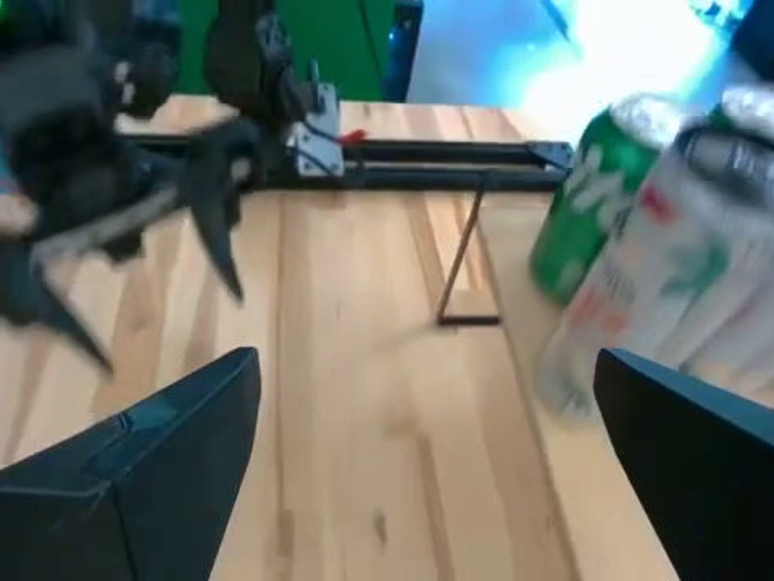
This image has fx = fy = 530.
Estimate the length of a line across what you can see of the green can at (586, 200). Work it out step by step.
Actual size ≈ 12.1 cm
Endpoints: (533, 277), (658, 97)
Size in the image = √((658 − 533)² + (277 − 97)²) = 219 px
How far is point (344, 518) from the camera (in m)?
0.38
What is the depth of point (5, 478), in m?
0.06
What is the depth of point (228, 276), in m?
0.28
